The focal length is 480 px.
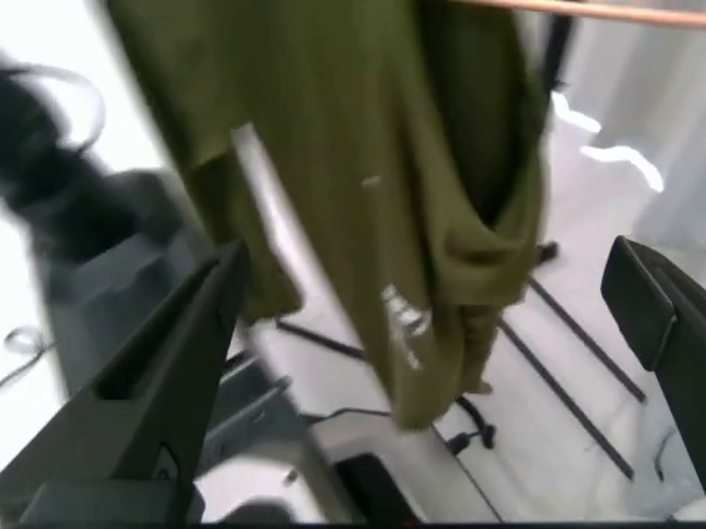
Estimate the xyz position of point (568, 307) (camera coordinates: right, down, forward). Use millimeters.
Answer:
(555, 111, 1170)

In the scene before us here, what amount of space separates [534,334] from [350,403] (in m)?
0.48

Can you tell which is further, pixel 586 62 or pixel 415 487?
pixel 586 62

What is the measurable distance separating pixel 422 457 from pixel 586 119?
1.26 metres

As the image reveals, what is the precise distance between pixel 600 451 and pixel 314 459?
0.86 meters

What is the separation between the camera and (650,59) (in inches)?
47.39

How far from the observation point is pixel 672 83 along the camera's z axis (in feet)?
3.98

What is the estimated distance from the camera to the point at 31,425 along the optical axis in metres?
1.12

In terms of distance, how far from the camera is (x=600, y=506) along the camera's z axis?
90.3 centimetres

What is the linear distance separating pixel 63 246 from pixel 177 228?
0.10 metres

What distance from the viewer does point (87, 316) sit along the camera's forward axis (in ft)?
1.40

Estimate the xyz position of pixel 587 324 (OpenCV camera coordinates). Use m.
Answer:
(0.590, 0.149, 1.138)

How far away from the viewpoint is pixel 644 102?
1.30 m

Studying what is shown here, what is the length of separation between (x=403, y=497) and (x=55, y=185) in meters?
0.63

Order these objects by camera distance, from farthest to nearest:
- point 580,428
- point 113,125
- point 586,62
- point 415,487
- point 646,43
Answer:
point 113,125, point 586,62, point 646,43, point 580,428, point 415,487

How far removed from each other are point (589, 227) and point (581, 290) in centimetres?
22.0

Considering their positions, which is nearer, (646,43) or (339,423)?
(339,423)

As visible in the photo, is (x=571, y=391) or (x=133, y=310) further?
(x=571, y=391)

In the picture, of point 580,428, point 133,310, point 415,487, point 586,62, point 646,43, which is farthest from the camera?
point 586,62

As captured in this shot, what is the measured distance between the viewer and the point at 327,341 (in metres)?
1.17

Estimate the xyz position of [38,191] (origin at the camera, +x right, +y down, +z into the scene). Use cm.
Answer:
(-25.3, -5.9, 40.2)

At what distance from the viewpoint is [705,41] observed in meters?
1.08

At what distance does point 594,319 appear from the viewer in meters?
1.14
